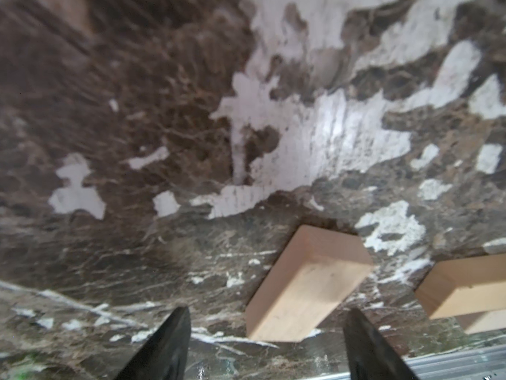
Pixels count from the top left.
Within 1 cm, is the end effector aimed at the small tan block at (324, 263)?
No.
